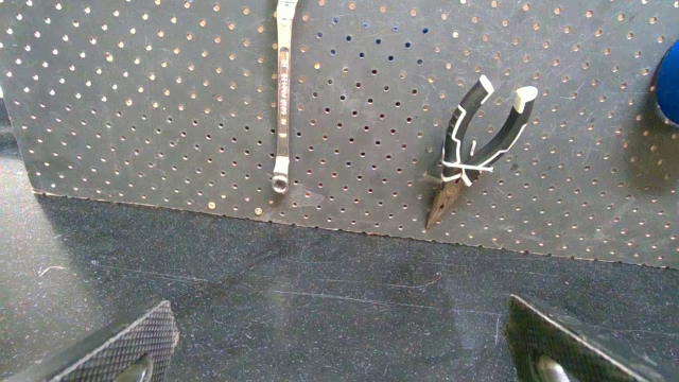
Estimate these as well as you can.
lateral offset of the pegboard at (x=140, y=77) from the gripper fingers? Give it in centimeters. Left 19.9 centimeters
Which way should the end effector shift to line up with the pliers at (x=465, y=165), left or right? Right
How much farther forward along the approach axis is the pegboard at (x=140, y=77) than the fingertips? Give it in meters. 0.256 meters
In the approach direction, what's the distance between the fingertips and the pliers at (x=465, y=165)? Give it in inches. 8.7 inches
